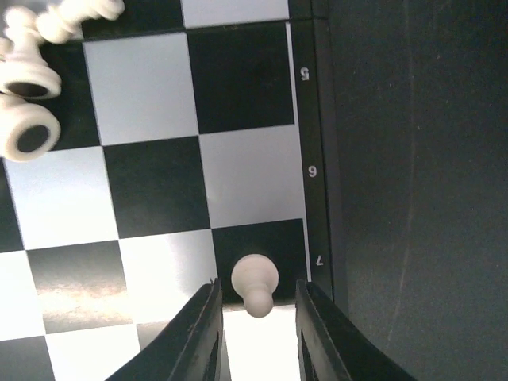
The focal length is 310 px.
Where is the black-and-white checkered chessboard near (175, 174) left-right relative to the gripper fingers, and how far?
Answer: left by 1.1 inches
For the black-and-white checkered chessboard, give the up-or-down offset from the gripper's boresight in the wrist image.
Answer: up by 1.3 inches
if the hand moves 1.5 inches straight ahead, does it still fall short of the black-and-white checkered chessboard
Answer: no
